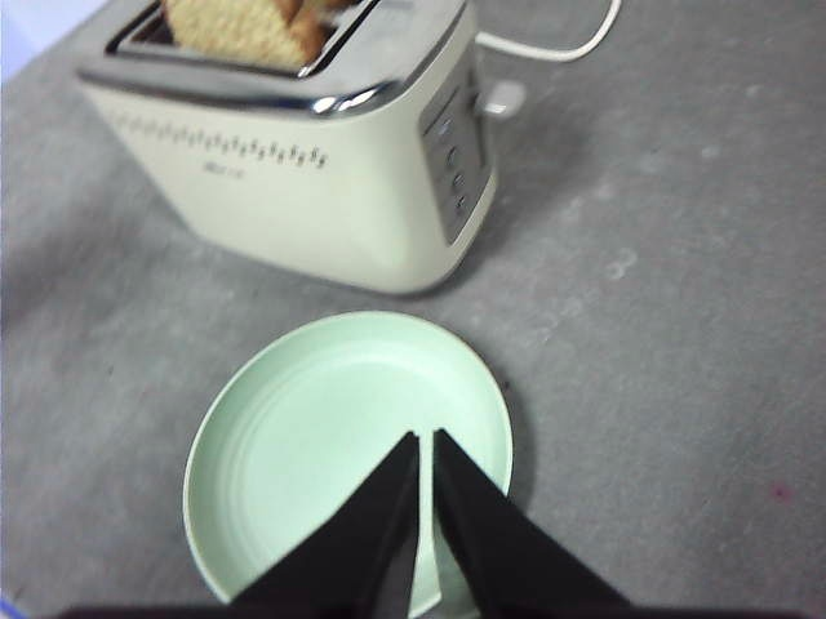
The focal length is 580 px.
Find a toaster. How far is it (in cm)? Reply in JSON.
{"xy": [342, 168], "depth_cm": 32.2}
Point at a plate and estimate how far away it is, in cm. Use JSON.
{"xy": [307, 418], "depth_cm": 39.0}
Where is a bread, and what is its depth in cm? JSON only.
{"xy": [274, 32], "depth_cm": 32.6}
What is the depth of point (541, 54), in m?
0.577
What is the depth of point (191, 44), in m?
0.354
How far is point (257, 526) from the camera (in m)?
0.355
